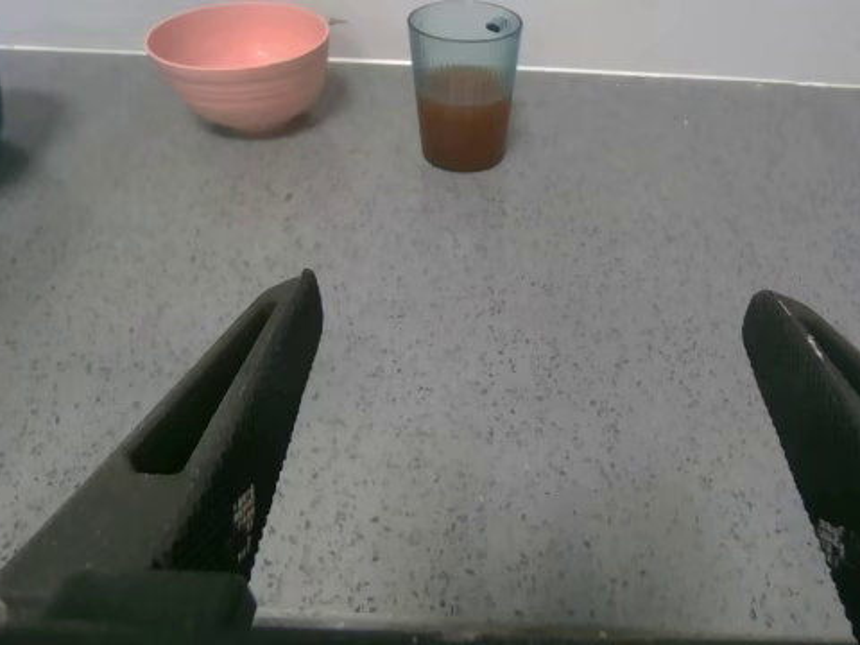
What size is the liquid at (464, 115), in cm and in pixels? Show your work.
Actual size ≈ 8.1 cm
Edge pixels: (464, 67), (464, 171)
Apparent size = 171 - 67 = 104 px
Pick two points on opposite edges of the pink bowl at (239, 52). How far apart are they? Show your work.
Actual size ≈ 12.6 cm
Edge pixels: (160, 68), (326, 68)
Apparent size = 326 - 160 = 166 px
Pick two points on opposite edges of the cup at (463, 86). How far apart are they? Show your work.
Actual size ≈ 7.2 cm
Edge pixels: (416, 86), (513, 86)
Apparent size = 513 - 416 = 97 px
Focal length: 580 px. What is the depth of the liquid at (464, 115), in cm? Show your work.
Depth = focal length × actual size / apparent size = 580 × 8.1 / 104 = 45.2 cm
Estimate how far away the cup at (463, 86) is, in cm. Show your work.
Depth = focal length × actual size / apparent size = 580 × 7.2 / 97 = 43.1 cm
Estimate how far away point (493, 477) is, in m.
0.286
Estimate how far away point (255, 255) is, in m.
0.397
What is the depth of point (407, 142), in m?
0.507
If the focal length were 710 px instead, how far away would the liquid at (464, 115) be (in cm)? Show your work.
Depth = focal length × actual size / apparent size = 710 × 8.1 / 104 = 55.3 cm
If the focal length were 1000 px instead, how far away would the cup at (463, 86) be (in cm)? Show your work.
Depth = focal length × actual size / apparent size = 1000 × 7.2 / 97 = 74.2 cm
